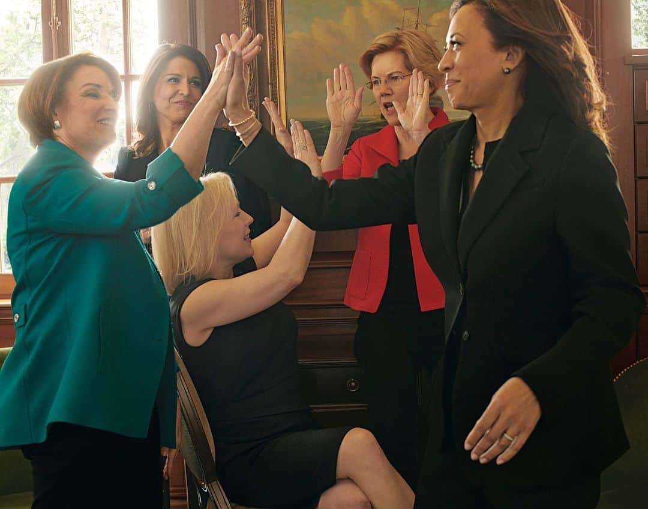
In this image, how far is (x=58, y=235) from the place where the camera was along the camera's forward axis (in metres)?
1.52

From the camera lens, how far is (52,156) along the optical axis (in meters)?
1.56

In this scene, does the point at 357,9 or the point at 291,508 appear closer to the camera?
the point at 291,508

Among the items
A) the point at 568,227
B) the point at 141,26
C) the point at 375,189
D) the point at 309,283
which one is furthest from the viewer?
the point at 141,26

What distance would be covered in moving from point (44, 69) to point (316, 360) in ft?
4.62

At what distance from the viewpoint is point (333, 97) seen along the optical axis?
7.35ft

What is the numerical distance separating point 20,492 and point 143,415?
0.96m

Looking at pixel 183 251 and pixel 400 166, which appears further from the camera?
pixel 183 251

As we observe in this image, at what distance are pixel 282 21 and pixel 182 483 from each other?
2.05 m

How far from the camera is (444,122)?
93.6 inches

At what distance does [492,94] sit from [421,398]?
4.77 ft

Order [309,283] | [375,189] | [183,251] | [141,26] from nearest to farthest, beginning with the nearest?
[375,189] < [183,251] < [309,283] < [141,26]

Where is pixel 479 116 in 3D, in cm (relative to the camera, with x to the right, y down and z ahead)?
(30, -27, 132)

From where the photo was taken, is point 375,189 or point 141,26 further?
point 141,26

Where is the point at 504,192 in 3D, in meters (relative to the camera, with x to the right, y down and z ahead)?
(0.32, -0.11, 1.18)

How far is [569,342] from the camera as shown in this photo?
3.60ft

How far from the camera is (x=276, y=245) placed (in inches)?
87.6

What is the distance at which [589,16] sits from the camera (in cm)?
302

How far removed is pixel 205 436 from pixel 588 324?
36.5 inches

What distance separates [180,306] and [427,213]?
0.77 meters

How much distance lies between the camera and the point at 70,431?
147 cm

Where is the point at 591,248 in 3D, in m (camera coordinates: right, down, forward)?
(0.44, -0.01, 1.11)

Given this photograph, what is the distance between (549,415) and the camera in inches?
43.8
